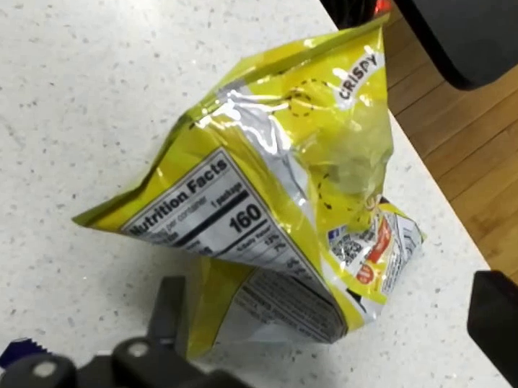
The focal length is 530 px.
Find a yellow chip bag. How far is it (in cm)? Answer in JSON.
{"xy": [268, 183], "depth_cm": 17.2}
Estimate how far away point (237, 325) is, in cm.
22.1
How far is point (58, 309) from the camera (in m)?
0.240
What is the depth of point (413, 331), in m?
0.271
